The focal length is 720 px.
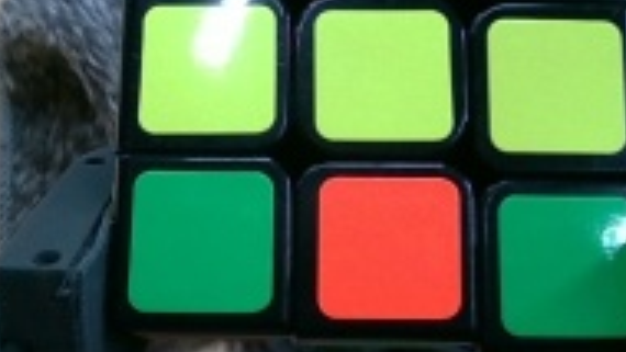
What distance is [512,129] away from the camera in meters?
0.08

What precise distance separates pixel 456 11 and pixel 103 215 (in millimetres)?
48

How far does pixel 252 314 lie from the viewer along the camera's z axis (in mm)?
82

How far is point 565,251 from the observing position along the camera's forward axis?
8.2 centimetres

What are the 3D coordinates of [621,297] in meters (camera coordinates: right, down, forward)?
(0.035, 0.014, 0.081)

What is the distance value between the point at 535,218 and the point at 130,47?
0.170 ft

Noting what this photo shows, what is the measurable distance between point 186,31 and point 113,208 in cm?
2.3

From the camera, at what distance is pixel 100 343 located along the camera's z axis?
0.254 feet

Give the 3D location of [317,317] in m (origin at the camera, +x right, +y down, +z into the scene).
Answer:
(0.000, 0.016, 0.081)

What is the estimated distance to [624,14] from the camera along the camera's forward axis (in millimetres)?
86

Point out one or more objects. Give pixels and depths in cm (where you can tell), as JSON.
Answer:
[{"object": "grey fuzzy cloth", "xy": [84, 67]}, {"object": "scrambled puzzle cube", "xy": [387, 90], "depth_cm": 8.5}]

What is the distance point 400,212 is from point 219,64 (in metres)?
0.03

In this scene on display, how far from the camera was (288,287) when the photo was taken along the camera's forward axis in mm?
82

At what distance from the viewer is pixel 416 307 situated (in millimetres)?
81

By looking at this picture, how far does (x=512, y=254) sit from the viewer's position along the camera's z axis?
0.08m
